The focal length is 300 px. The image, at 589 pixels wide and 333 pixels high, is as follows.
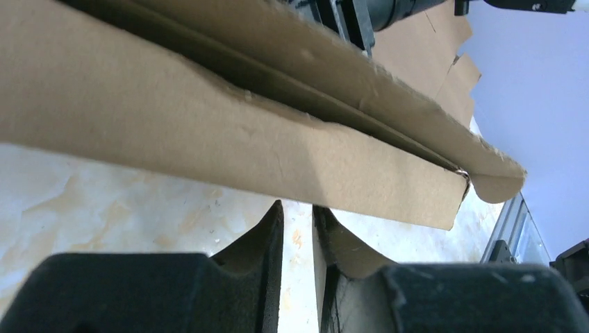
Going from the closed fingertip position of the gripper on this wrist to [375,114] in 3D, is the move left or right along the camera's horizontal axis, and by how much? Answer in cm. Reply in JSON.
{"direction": "right", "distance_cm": 2.8}

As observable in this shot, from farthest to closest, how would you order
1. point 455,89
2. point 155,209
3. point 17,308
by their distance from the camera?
1. point 455,89
2. point 155,209
3. point 17,308

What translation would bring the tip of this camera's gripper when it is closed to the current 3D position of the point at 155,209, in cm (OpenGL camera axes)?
(-8.8, -0.7, -3.2)

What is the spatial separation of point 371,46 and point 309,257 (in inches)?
6.65

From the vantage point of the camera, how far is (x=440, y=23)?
0.524 metres

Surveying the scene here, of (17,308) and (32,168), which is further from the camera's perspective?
(32,168)

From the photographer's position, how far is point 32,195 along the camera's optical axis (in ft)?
0.485

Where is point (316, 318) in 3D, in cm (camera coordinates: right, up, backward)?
(1.3, -12.0, -23.6)

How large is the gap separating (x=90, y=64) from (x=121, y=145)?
1.8 cm

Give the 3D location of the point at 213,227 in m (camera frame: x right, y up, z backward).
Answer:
(-0.058, -0.041, -0.202)

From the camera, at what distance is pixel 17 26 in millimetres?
56

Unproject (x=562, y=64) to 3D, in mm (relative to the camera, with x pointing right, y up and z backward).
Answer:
(464, 181, -524)

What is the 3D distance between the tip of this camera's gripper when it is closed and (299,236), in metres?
0.104

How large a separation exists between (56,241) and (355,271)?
0.561ft

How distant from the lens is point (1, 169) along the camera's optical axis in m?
0.143

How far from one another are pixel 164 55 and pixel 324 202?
0.064 meters

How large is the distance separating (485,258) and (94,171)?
516mm

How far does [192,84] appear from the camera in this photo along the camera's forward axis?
73 mm

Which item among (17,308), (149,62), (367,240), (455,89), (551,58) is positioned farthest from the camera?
(551,58)

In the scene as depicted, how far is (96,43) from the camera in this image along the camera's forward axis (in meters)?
0.062

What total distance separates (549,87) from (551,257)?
37.8 cm

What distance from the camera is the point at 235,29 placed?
0.248 feet

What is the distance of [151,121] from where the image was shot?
69 mm

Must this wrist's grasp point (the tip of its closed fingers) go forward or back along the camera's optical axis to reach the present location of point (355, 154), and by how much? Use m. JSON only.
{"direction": "back", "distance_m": 0.043}

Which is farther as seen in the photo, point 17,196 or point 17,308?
point 17,196

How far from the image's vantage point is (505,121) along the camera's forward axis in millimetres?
613

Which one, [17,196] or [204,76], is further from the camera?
[17,196]
